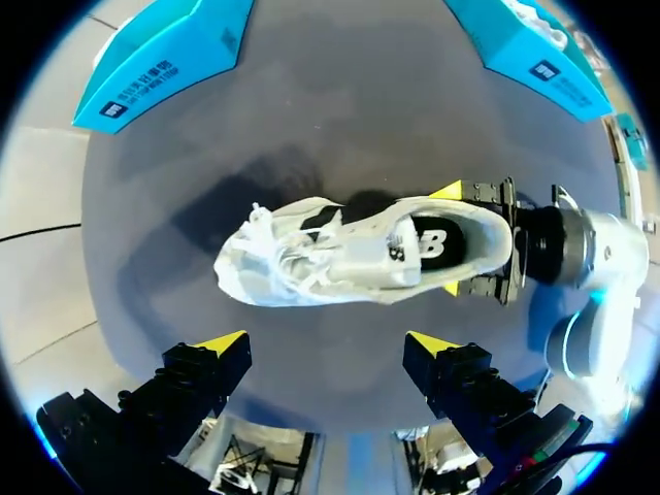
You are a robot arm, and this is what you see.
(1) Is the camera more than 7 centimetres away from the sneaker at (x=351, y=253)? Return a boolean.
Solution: True
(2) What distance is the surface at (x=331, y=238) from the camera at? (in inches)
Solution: About 6.5 inches
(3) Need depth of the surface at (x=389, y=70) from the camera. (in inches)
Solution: About 8.3 inches
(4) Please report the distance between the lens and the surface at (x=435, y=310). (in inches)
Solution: About 10.0 inches
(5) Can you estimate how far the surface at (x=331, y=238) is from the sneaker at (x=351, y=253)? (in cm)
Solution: About 2.0 centimetres
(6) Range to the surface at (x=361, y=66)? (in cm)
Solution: About 21.3 centimetres
